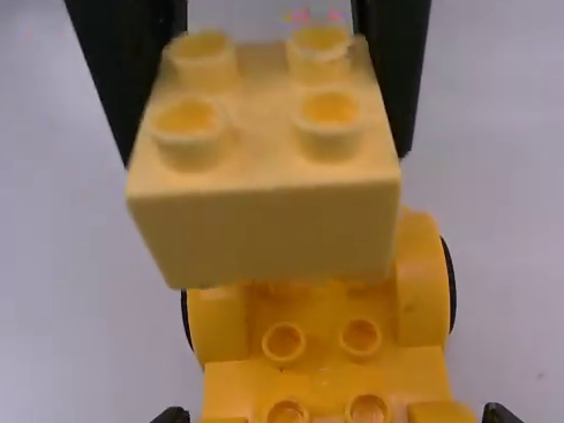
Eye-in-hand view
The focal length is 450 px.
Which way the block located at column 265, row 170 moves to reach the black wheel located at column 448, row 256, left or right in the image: right.
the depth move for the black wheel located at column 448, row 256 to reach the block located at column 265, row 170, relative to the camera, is closer
